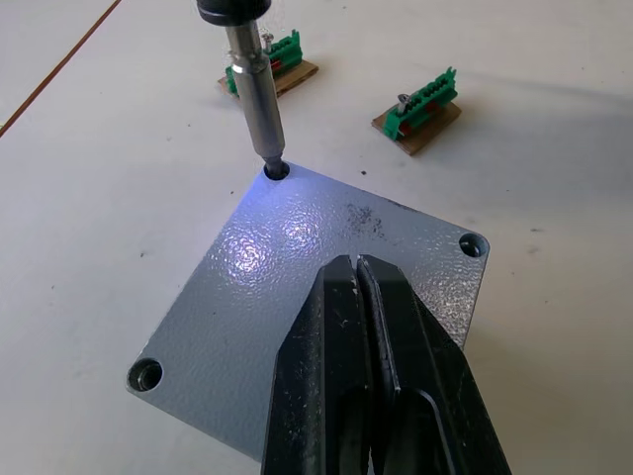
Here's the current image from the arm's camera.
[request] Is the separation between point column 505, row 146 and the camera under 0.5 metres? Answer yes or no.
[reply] yes
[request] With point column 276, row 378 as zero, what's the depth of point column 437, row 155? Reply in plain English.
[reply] Depth difference is 0.133 metres.
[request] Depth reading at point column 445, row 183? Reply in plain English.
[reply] Maybe 0.189 metres.
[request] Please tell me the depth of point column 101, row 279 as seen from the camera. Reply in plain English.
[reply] Around 0.160 metres.
